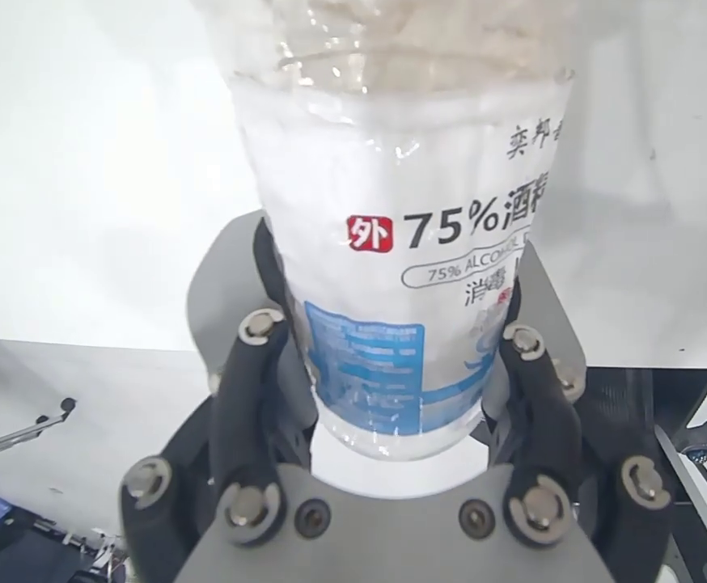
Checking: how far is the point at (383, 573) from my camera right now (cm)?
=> 5.7 cm
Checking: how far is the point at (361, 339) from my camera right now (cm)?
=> 8.4 cm
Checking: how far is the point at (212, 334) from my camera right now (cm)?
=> 10.3 cm
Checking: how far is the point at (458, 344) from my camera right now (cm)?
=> 8.6 cm
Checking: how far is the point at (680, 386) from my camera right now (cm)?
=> 61.0 cm
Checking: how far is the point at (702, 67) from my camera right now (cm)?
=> 8.1 cm
